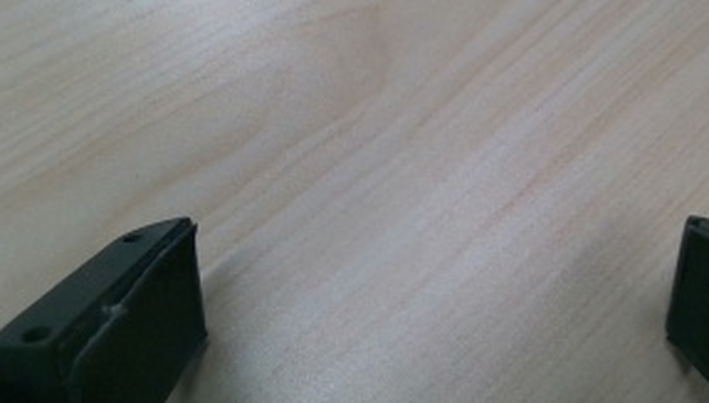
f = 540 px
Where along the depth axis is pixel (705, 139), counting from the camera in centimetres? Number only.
11.9
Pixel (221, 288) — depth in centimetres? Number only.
10.7
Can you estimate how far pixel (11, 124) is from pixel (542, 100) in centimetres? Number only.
12.4
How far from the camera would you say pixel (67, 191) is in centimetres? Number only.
11.9
